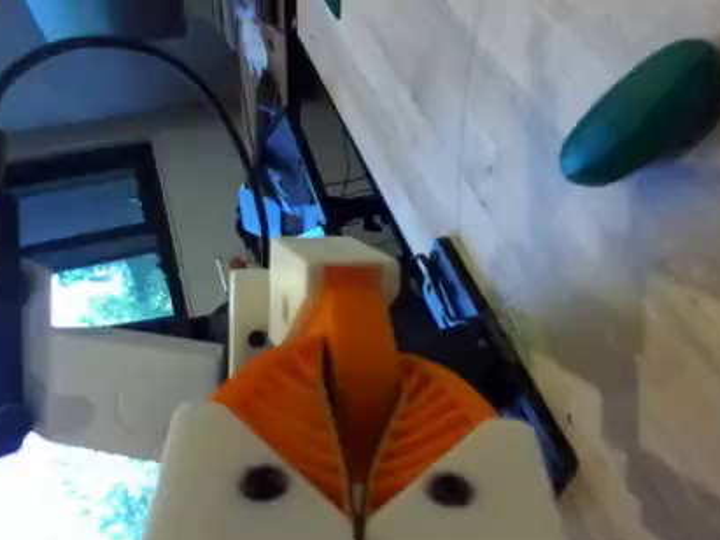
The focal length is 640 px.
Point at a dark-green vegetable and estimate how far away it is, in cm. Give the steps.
Position in the image: (649, 109)
Endpoints: (620, 81), (682, 153)
Apparent size = sqrt((682 - 620)^2 + (153 - 81)^2) = 95 px
Actual size: about 3.8 cm
Distance = focal length * actual size / apparent size = 640 * 3.8 / 95 = 25.6 cm
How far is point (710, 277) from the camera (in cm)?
25.7
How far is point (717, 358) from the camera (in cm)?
26.2
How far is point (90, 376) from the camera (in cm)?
30.1
